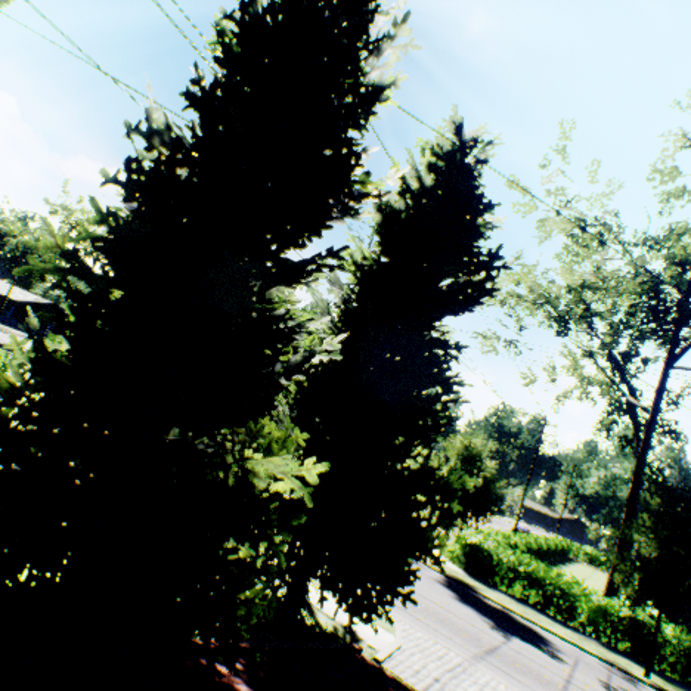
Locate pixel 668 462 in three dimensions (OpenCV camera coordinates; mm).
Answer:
(53464, 19193, 85293)

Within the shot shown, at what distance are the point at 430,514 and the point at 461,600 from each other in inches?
377

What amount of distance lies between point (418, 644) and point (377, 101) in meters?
12.2

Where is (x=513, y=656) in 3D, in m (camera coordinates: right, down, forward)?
(4.74, 8.90, 14.64)

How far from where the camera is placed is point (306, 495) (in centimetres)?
663

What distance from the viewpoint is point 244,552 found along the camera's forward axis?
6424 mm

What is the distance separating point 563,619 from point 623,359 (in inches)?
578

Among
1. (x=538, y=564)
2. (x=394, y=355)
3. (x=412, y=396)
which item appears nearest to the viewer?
(x=412, y=396)

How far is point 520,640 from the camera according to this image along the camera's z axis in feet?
55.0

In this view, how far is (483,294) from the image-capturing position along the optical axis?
1091 centimetres

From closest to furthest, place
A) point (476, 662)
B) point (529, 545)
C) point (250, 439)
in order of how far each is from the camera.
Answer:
point (250, 439) → point (476, 662) → point (529, 545)

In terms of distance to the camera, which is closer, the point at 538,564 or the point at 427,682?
the point at 427,682

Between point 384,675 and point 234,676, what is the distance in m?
4.82

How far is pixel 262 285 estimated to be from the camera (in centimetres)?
530

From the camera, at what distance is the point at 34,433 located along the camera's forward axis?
19.3 feet

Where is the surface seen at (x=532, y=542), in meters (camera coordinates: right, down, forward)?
(14.77, 15.65, 40.39)

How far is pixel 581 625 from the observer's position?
22.1 metres

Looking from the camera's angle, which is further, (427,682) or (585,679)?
(585,679)

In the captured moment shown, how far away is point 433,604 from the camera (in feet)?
54.1

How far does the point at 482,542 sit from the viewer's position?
82.9 ft

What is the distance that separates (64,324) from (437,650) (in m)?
12.0

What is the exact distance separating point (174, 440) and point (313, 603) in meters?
7.12

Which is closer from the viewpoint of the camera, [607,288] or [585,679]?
[585,679]
